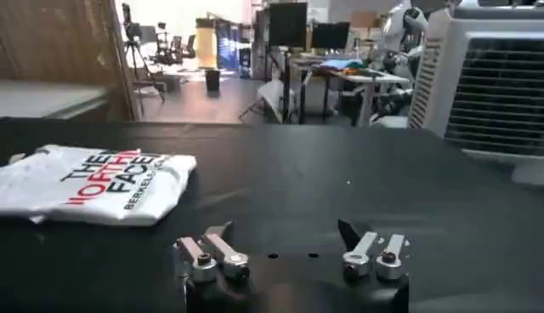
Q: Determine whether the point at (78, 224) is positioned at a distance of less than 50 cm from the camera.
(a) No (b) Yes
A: (b)
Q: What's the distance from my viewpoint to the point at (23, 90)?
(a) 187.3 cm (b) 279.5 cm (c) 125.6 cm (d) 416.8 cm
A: (c)
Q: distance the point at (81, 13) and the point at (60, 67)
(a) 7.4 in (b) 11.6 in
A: (b)
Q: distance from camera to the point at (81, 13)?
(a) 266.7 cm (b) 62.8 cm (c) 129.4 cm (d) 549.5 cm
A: (c)
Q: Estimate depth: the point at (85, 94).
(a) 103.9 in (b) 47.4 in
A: (b)
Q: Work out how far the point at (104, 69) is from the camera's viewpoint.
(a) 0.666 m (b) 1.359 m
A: (b)
